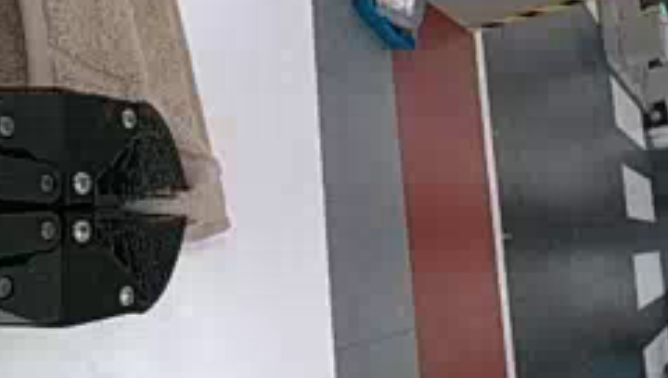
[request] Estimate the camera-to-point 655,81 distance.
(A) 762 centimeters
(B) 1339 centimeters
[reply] A
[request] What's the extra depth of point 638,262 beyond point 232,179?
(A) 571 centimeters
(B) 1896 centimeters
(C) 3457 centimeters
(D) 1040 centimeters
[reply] A
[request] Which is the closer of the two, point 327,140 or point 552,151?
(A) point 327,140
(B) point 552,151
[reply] A
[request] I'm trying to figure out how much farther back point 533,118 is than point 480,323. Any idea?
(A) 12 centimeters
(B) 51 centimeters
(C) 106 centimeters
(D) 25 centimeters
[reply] C
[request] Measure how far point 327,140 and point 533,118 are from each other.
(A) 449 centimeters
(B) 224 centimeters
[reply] B
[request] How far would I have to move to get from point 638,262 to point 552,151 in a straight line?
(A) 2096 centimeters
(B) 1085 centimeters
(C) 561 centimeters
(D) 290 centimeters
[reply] D
